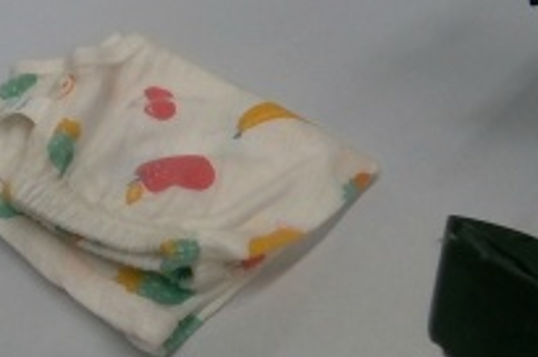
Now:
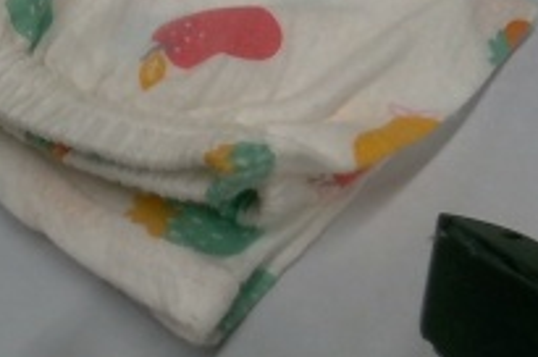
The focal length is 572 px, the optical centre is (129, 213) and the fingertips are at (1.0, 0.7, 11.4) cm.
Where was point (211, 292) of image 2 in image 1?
[160, 324]
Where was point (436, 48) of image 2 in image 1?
[309, 188]
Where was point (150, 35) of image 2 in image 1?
[134, 170]
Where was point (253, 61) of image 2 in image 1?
[195, 190]
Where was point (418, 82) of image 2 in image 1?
[295, 208]
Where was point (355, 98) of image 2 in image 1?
[256, 216]
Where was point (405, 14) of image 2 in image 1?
[292, 165]
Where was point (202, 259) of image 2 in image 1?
[157, 306]
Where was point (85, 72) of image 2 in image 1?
[92, 191]
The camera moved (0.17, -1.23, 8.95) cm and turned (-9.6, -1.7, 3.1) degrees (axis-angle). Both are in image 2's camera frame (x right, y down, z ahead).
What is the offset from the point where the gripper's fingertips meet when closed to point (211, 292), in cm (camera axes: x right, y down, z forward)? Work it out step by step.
Match in image 1: (160, 324)
Lens distortion: small
Corrected for the turn = (160, 324) rotated by (9.6, 1.7, -3.1) degrees = (180, 225)
Shift in y = 225 - 292 = -67 px
Pixels from centre = 225 - 213 = 12 px
Depth = (focal length · move down - pixels from centre · move ahead) / shift = (572 · (-1.23) - 12 · 8.95) / (-67) = (-703.56 - 107.4) / (-67) = -810.96 / (-67) = 12.1 cm
Right of the camera = (x - centre x) · depth / focal length = (211 - 129) · 12.1 / 572 = 1.7 cm
Down from the camera = (y - centre y) · depth / focal length = (292 - 213) · 12.1 / 572 = 1.7 cm
Offset = (right, down, depth) - fingertips = (1.7, 1.7, 12.1) - (1.0, 0.7, 11.4) = (0.7, 1.0, 0.7) cm
Is that point where the fingertips would close? maybe
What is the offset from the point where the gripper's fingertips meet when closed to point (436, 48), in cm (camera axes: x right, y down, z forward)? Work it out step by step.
Match in image 1: (309, 188)
Lens distortion: small
Corrected for the turn = (309, 188) rotated by (9.6, 1.7, -3.1) degrees = (328, 79)
Shift in x = 328 - 436 = -108 px
Pixels from centre = 328 - 129 = 199 px
Depth = (focal length · move right - pixels from centre · move ahead) / shift = (572 · 0.17 - 199 · 8.95) / (-108) = (97.24 - 1781.05) / (-108) = -1683.81 / (-108) = 15.6 cm
Right of the camera = (x - centre x) · depth / focal length = (436 - 129) · 15.6 / 572 = 8.4 cm
Down from the camera = (y - centre y) · depth / focal length = (48 - 213) · 15.6 / 572 = -4.5 cm
Offset = (right, down, depth) - fingertips = (8.4, -4.5, 15.6) - (1.0, 0.7, 11.4) = (7.4, -5.2, 4.2) cm
Is that point where the fingertips would close? no
